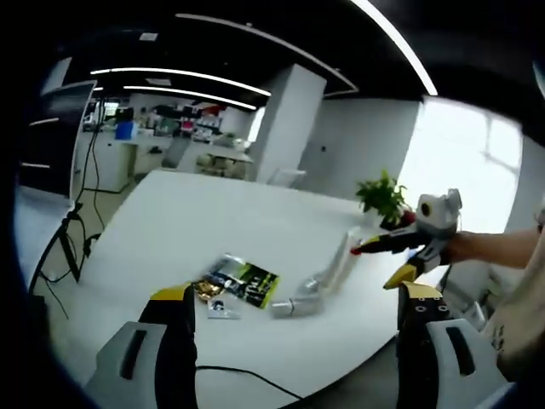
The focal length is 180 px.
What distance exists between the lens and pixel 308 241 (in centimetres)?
66.3

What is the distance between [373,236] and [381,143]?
7.028 ft

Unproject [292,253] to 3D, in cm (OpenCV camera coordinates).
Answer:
(0.6, 13.6, 55.4)

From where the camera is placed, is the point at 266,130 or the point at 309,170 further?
the point at 309,170

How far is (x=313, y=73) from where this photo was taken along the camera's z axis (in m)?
2.411

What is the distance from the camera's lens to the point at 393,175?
229.5cm

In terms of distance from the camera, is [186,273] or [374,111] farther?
[374,111]

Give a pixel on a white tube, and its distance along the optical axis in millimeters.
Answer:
(341, 260), 372 millimeters

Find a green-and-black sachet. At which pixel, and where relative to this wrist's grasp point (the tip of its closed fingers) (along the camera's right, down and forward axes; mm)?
(247, 282), offset (-95, 112, 251)

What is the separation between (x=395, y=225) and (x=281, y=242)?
0.959 metres

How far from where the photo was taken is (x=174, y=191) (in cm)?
68.2

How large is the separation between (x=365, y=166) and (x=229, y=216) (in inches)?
101.71

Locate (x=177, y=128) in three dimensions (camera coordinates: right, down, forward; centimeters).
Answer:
(-319.9, -230.9, 398.3)

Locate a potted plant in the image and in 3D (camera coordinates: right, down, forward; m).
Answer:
(382, 195), at (0.586, -0.092, 1.044)

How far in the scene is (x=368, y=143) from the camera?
263.9 centimetres

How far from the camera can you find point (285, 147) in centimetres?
285.8

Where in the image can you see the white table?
(169,221)

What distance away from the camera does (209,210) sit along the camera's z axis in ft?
2.078

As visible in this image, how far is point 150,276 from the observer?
0.886 ft

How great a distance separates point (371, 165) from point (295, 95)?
5.444ft

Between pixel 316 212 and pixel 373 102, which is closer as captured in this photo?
pixel 316 212
